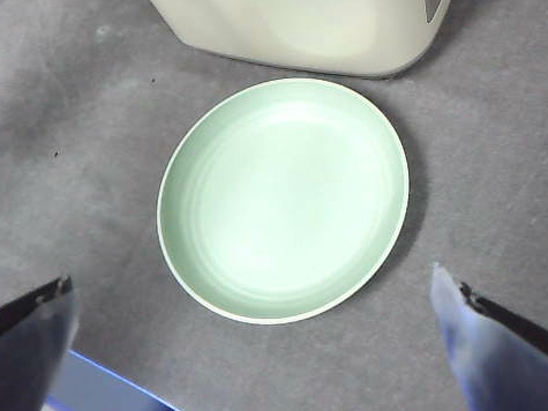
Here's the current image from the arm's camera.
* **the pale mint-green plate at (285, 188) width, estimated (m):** 0.197
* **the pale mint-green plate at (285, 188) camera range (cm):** 41.1
